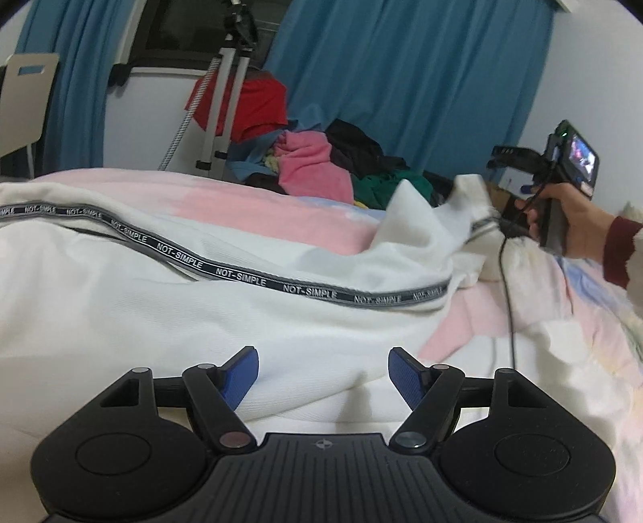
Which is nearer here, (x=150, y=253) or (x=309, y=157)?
(x=150, y=253)

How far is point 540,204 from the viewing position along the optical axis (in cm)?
32.7

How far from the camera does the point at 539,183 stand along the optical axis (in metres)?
0.322

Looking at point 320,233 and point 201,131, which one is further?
point 201,131

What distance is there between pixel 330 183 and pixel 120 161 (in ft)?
3.802

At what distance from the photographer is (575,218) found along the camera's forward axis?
0.924ft

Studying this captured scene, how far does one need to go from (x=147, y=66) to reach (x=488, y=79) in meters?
1.884

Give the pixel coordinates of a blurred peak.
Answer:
[461, 209]

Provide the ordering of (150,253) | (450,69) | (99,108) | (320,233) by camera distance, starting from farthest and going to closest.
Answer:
(450,69)
(99,108)
(320,233)
(150,253)

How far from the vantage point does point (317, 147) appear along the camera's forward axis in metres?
1.197

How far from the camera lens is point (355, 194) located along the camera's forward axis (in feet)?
3.635

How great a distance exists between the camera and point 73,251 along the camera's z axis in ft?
0.715

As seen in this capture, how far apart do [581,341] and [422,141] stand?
140.6 centimetres

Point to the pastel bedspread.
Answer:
(563, 322)

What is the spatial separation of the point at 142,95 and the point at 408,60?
1379mm

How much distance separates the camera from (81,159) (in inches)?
43.00

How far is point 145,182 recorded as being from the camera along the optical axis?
35.9cm

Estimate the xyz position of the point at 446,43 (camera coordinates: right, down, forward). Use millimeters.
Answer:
(669, -1300, 1172)

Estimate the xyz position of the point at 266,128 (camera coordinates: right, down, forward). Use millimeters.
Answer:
(-228, -587, 1056)
